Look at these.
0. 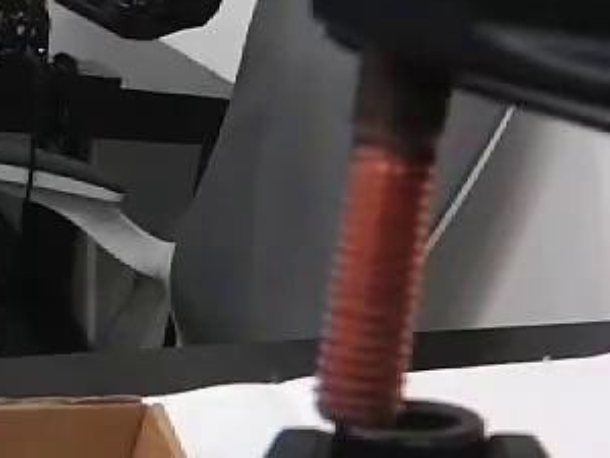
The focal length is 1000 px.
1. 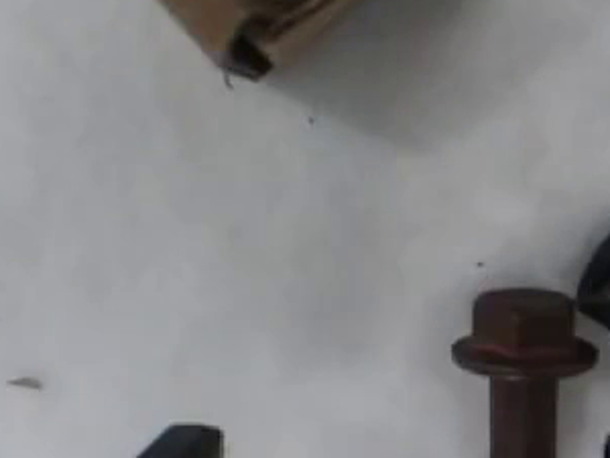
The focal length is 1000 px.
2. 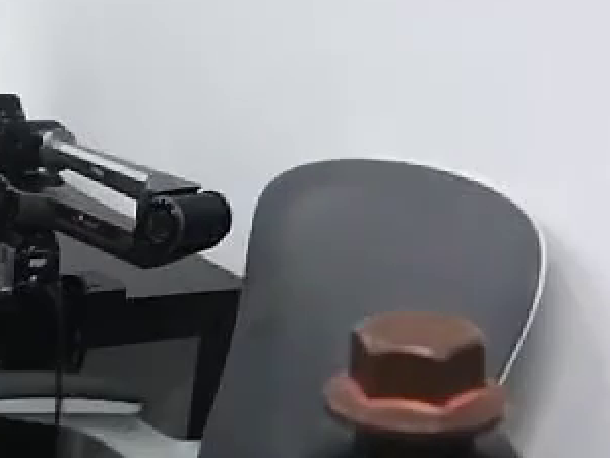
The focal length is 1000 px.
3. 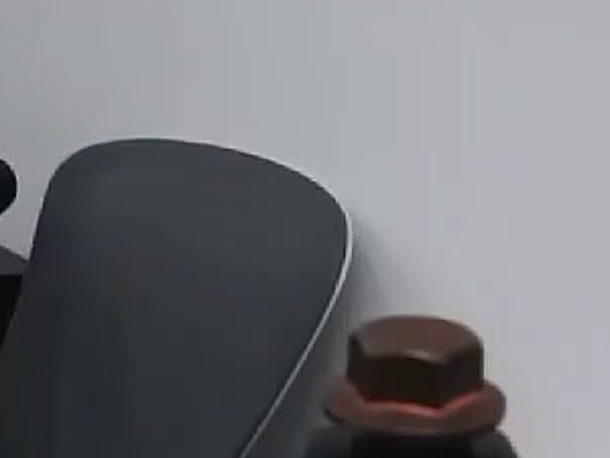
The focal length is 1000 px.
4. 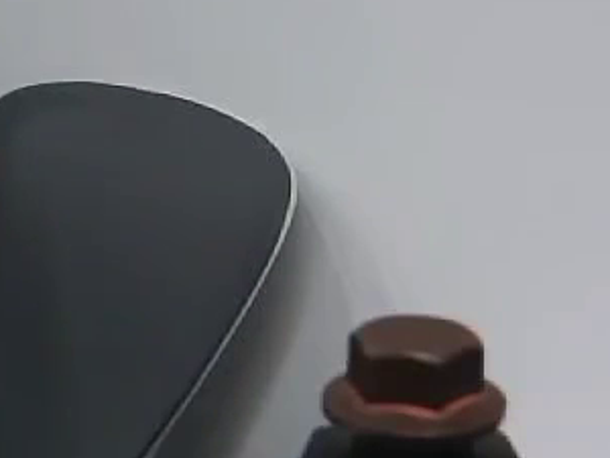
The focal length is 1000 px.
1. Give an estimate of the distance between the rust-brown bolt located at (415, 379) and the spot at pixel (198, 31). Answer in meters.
1.03
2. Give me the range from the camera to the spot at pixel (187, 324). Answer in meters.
0.94
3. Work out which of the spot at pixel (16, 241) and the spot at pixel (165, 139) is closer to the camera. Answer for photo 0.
spot at pixel (165, 139)
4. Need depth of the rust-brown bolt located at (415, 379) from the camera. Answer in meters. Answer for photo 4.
0.10
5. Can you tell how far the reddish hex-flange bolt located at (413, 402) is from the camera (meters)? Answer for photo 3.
0.10
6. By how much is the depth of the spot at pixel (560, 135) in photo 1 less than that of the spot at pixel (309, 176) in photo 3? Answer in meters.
0.91
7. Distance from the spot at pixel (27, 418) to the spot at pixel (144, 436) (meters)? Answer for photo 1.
0.02
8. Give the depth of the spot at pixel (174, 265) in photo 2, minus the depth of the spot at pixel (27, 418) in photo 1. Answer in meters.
1.45
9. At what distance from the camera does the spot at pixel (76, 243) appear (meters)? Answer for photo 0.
2.15
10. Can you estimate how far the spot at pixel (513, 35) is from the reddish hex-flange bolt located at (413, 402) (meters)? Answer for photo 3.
0.83
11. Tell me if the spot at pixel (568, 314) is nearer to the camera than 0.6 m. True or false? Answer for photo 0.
false
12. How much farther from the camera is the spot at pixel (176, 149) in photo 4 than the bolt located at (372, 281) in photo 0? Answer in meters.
0.96
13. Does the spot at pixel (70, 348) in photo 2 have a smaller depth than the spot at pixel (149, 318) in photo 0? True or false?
true
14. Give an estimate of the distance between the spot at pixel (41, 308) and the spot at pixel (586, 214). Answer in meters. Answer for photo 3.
0.66
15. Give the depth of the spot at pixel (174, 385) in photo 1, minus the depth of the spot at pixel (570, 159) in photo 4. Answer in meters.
-0.65
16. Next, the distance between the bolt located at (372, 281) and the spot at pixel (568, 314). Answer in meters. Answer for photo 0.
0.86
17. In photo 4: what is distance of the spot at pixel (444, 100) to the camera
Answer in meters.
0.89
